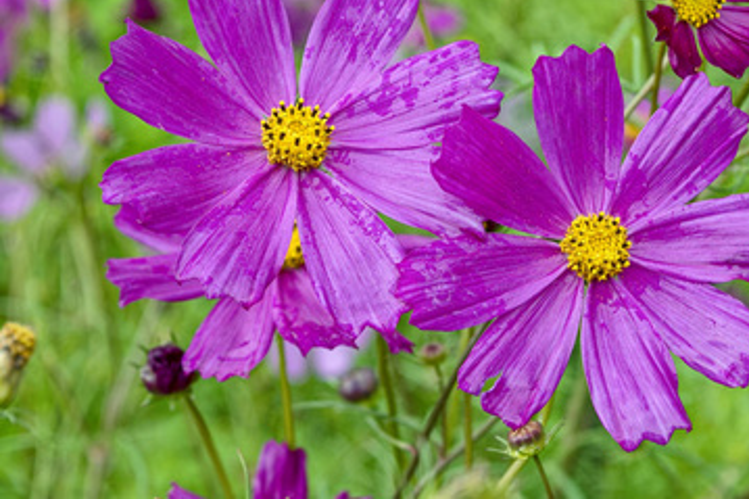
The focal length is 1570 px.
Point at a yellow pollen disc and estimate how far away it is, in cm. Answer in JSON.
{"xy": [297, 136], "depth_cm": 27.6}
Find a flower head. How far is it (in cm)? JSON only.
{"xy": [291, 143], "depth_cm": 27.6}
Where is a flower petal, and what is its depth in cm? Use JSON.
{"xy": [243, 19], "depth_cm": 27.5}
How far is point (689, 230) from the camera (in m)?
0.271
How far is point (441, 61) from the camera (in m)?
0.271
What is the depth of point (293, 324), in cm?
26.8
